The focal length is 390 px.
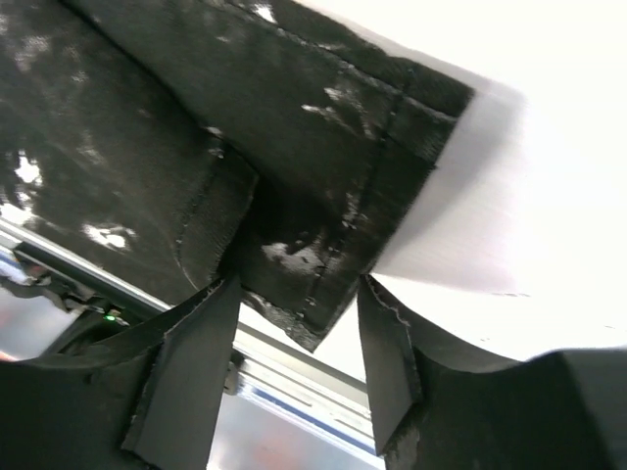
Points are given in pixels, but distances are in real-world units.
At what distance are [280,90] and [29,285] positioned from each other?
1.004 feet

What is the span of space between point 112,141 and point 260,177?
49mm

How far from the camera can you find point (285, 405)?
0.309m

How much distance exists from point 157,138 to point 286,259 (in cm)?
6.4

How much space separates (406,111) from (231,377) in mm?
249

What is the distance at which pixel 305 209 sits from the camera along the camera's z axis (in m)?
0.134

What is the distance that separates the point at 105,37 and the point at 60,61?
15 millimetres

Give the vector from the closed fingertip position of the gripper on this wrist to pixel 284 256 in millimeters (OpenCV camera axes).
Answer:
(-5, -11, 2)

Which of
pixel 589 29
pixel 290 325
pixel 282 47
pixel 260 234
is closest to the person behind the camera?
pixel 589 29

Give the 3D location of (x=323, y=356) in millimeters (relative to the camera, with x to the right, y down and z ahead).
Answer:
(6, 68, 224)

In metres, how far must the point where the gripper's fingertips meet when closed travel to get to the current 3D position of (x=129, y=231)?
0.088

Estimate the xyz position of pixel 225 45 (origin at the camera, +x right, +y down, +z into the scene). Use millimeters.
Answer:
(-24, -54, 105)

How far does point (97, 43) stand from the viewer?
11.4cm

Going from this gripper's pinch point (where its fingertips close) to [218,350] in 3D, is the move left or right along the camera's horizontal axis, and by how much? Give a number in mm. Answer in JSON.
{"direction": "left", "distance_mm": 22}

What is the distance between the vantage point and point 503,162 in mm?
103

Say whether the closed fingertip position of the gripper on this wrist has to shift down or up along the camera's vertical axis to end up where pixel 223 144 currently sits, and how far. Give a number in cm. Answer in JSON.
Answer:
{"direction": "up", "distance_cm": 4.9}

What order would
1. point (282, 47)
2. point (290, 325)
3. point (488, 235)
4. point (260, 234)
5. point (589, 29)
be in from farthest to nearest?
1. point (290, 325)
2. point (260, 234)
3. point (488, 235)
4. point (282, 47)
5. point (589, 29)

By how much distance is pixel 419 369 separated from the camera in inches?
2.64

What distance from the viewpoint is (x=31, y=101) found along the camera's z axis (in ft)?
0.412

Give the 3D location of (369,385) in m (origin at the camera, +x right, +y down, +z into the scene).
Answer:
(0.017, 0.044, 0.117)

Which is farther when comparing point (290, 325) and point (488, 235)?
point (290, 325)

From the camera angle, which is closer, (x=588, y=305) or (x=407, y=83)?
(x=407, y=83)

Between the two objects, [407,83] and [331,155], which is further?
[331,155]

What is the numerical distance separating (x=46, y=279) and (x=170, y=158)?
0.858 feet

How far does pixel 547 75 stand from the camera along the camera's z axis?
86 millimetres

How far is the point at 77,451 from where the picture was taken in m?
0.052

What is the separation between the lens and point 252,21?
9.9 cm
